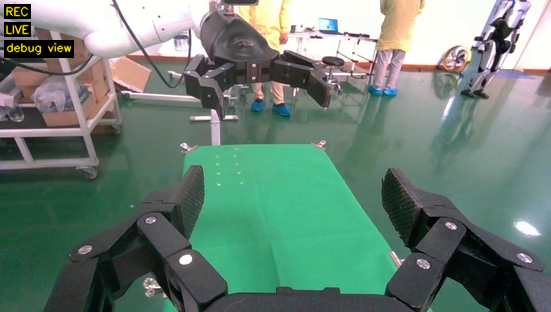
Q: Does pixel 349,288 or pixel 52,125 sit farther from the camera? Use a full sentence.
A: Of pixel 349,288 and pixel 52,125, the one with the larger depth is pixel 52,125.
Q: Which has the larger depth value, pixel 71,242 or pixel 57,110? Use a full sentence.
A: Given pixel 71,242 and pixel 57,110, the farther one from the lens is pixel 57,110.
